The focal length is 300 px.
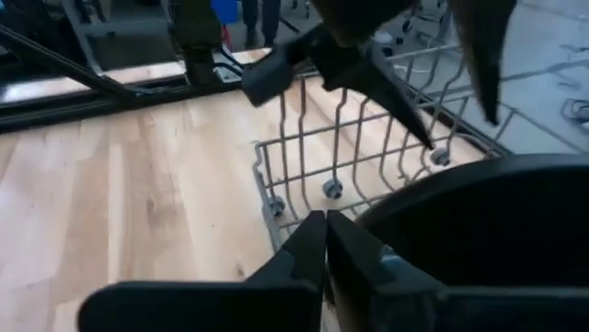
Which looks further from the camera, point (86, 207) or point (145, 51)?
point (145, 51)

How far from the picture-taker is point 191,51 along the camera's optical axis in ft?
1.724

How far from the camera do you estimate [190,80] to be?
570 mm

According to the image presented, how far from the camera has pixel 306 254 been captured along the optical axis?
0.069 m

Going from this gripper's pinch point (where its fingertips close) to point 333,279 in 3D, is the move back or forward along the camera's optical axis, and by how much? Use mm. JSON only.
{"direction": "back", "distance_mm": 21}

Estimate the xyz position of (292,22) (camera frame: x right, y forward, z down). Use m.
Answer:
(-0.047, 3.200, -1.557)

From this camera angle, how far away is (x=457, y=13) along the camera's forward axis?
14.1 cm

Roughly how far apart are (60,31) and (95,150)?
2.226m

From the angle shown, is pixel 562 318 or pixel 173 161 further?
pixel 173 161

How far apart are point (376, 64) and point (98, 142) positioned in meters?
0.476

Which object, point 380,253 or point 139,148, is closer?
point 380,253

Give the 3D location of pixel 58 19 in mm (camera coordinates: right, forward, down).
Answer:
(-1712, 2116, -1055)

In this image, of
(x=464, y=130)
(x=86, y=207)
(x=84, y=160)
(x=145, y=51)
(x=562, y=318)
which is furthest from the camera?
(x=145, y=51)

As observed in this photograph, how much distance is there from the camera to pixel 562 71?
2506 mm

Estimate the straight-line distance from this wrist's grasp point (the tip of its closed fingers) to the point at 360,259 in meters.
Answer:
0.042

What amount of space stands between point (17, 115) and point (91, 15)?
7.454 feet

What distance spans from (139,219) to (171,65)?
43.7cm

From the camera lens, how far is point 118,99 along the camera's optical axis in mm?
523

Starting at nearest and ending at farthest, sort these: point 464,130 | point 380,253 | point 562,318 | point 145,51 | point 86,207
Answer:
point 562,318, point 380,253, point 86,207, point 464,130, point 145,51

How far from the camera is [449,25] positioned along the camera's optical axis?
2.809m

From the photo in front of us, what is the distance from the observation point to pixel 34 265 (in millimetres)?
313

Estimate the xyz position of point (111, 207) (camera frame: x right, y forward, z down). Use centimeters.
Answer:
(-23.3, 37.2, 5.0)

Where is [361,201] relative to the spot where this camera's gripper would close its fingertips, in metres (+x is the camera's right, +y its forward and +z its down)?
(0.073, 0.275, 0.026)

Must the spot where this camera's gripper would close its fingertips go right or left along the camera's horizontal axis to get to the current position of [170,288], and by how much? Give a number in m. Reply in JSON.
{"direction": "left", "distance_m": 0.025}

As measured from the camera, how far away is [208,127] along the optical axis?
19.80 inches

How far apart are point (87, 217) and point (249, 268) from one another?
21.6 cm

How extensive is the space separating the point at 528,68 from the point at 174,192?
10.436ft
